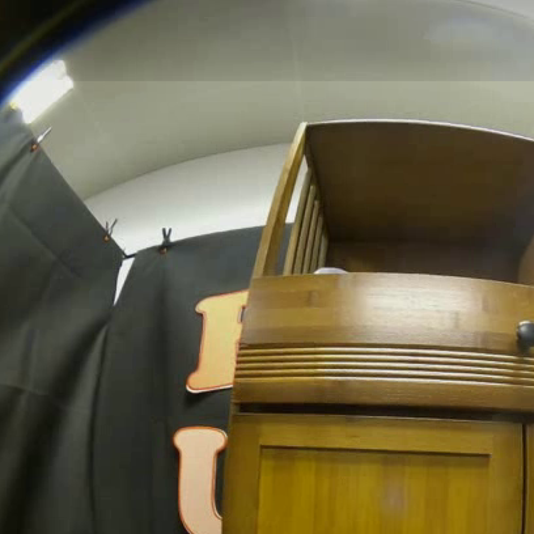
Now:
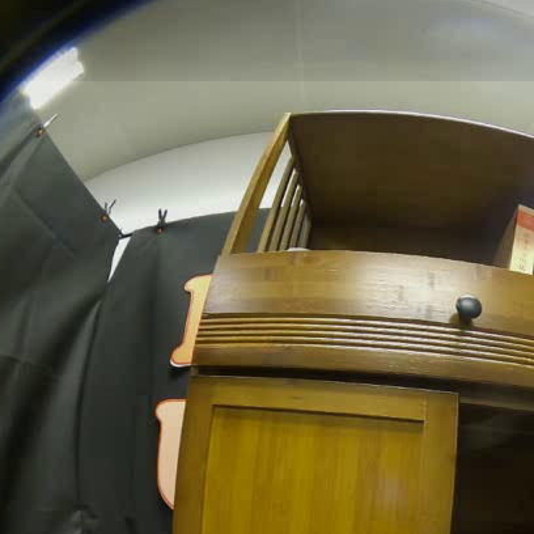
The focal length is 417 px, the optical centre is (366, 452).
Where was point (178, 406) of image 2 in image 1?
[202, 436]
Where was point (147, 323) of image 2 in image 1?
[158, 348]
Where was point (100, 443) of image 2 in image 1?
[116, 473]
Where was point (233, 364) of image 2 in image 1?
[281, 401]
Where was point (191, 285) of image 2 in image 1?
[203, 307]
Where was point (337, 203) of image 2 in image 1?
[354, 218]
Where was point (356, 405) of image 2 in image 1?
[419, 441]
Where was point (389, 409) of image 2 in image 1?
[453, 444]
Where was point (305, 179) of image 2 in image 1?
[322, 194]
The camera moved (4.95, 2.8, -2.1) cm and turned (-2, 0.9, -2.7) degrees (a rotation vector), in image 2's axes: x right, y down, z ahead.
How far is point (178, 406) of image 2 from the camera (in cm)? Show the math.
In image 1: (202, 436)
Lens distortion: too large to triangulate
Depth ≈ 100.3 cm
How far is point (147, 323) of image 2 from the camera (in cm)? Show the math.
In image 1: (158, 348)
Lens distortion: too large to triangulate
Depth ≈ 105.1 cm
